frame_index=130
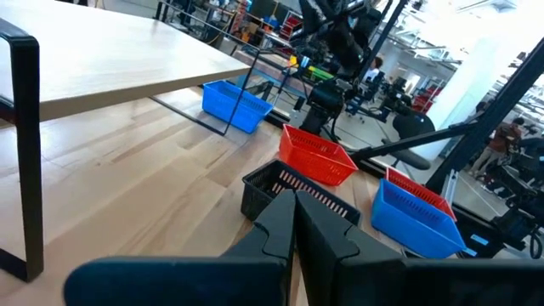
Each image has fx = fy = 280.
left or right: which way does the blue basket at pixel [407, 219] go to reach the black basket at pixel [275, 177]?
left
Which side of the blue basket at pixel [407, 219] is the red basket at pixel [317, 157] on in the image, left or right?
left
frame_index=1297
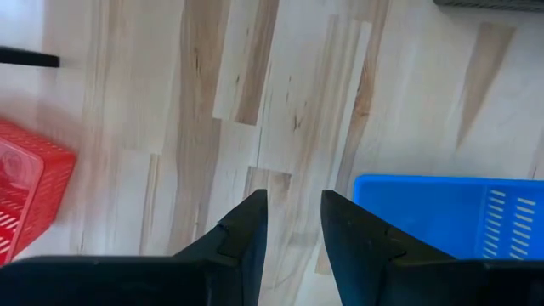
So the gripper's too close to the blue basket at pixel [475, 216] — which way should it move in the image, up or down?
up
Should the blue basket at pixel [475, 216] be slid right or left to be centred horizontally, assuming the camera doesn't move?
left
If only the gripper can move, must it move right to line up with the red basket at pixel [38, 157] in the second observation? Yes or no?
no
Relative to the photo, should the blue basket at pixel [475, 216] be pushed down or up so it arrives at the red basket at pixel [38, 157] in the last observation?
up
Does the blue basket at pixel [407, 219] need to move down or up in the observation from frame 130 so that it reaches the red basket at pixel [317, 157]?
up
